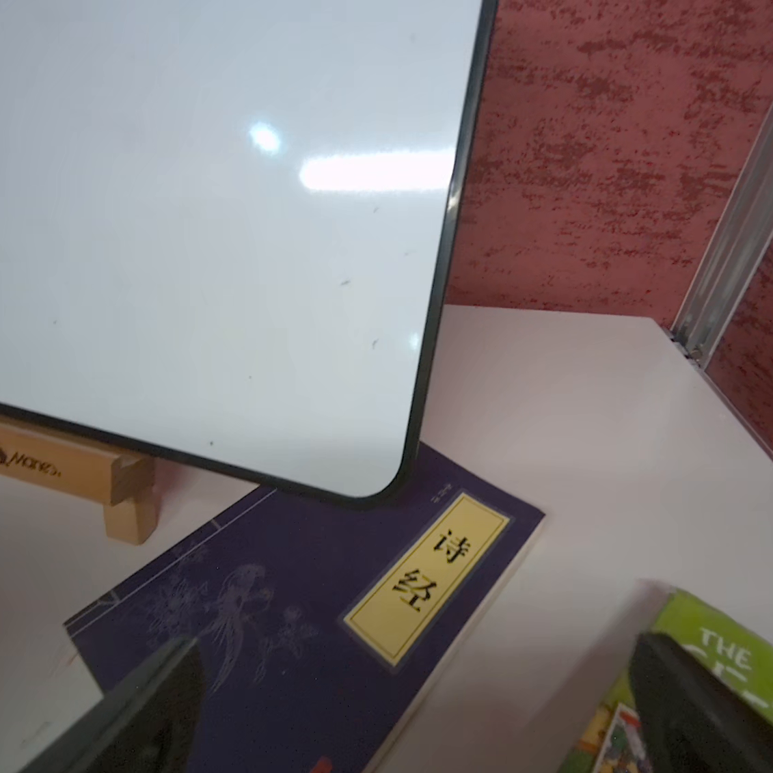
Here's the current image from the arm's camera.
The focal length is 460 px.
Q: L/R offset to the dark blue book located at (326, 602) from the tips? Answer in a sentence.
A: In the left-right direction, the dark blue book is displaced from the claw by 0.04 m left.
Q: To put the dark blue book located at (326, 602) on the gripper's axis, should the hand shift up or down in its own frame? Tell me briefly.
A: Shift down.
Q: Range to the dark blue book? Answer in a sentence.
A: The camera is separated from the dark blue book by 0.20 m.
